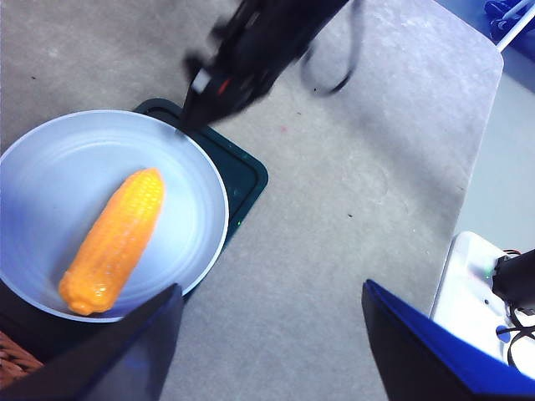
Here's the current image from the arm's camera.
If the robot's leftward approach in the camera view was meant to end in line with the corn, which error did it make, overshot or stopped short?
stopped short
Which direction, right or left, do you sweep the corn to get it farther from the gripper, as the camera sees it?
left
